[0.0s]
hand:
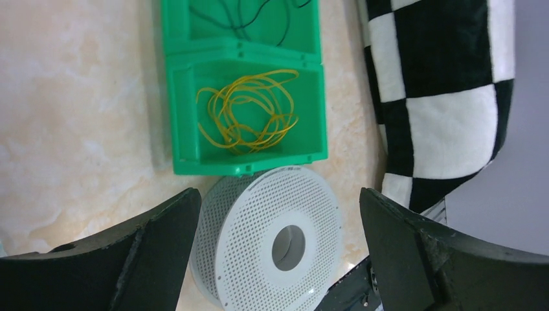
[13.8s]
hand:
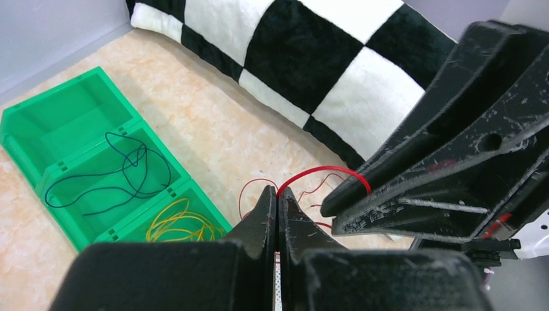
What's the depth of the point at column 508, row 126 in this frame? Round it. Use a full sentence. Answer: Along the camera's viewing axis, the point at column 508, row 126 is 4 in out.
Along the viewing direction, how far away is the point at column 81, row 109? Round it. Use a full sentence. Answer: Seen from the camera, the point at column 81, row 109 lies at a depth of 19 in.
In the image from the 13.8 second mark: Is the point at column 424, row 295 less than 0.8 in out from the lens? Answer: No
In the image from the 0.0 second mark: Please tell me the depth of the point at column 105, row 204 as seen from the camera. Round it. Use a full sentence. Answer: The distance between the camera and the point at column 105, row 204 comes out to 11 in.
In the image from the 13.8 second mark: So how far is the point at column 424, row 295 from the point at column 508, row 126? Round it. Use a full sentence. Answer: A straight line from the point at column 424, row 295 to the point at column 508, row 126 would be 5 in long.
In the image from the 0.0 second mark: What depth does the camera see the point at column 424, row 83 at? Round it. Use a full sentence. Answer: Relative to the camera, the point at column 424, row 83 sits at a depth of 19 in.
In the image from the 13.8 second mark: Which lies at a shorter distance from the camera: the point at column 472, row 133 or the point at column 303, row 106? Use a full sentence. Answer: Looking at the point at column 472, row 133 and the point at column 303, row 106, the camera sits closer to the point at column 472, row 133.
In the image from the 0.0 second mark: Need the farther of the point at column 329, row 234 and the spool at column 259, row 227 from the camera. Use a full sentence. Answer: Of the point at column 329, row 234 and the spool at column 259, row 227, the one with the larger depth is the point at column 329, row 234.
